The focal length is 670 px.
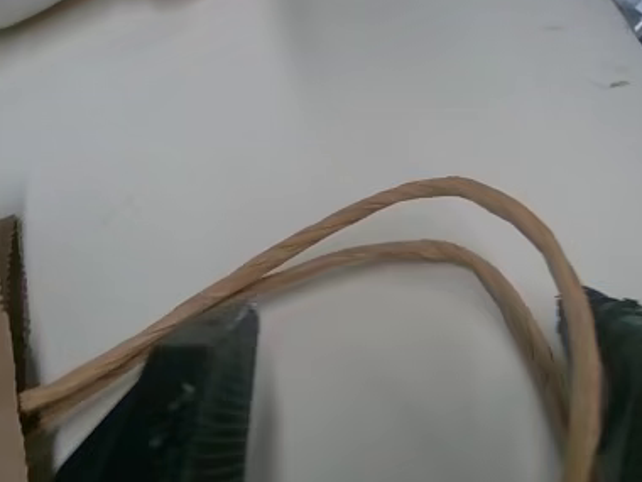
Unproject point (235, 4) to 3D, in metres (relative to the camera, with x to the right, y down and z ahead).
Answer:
(-0.024, -0.067, 0.193)

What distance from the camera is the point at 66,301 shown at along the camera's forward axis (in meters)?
0.14

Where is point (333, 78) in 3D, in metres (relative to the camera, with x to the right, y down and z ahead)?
(0.003, -0.039, 0.161)

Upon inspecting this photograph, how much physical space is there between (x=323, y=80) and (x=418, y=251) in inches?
2.38

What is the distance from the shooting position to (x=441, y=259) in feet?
0.39

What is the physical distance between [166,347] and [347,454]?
3.9 cm

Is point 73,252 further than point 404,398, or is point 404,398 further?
point 73,252

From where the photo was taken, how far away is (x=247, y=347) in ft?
0.34

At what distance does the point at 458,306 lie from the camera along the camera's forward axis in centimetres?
11.5

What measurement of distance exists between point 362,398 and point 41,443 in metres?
0.06

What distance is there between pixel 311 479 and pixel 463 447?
2.4 cm

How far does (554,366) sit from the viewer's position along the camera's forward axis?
0.10m

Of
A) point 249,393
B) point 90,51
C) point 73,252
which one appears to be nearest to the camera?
point 249,393

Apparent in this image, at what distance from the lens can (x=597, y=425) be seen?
82 mm

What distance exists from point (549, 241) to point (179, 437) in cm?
6.2

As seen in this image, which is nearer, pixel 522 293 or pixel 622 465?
pixel 622 465

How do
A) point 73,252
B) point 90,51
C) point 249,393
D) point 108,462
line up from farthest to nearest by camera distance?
1. point 90,51
2. point 73,252
3. point 249,393
4. point 108,462

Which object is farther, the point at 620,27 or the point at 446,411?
the point at 620,27

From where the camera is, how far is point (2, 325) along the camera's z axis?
0.12 metres

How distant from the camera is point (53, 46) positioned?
20.6 cm

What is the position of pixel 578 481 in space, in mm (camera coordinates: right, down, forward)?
(33, 31, 81)

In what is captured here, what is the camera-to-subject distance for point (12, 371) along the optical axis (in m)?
0.12
